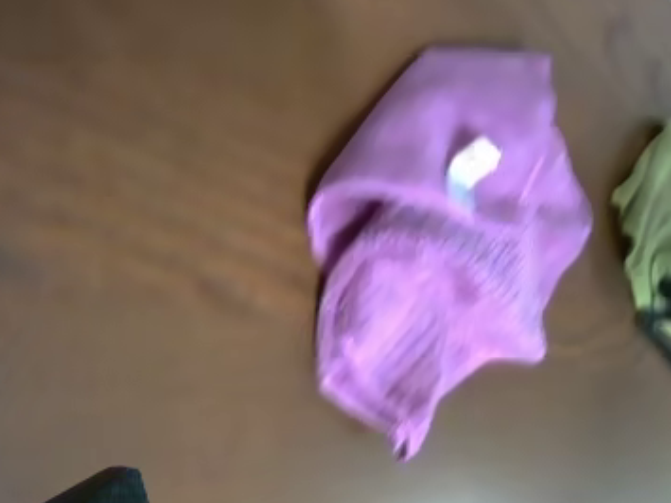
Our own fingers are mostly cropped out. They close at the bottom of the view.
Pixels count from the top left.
### how far ahead along the gripper direction is the purple cloth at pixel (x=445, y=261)
0.195 meters

### For the next grasp on the purple cloth, shift left or shift right?
Right

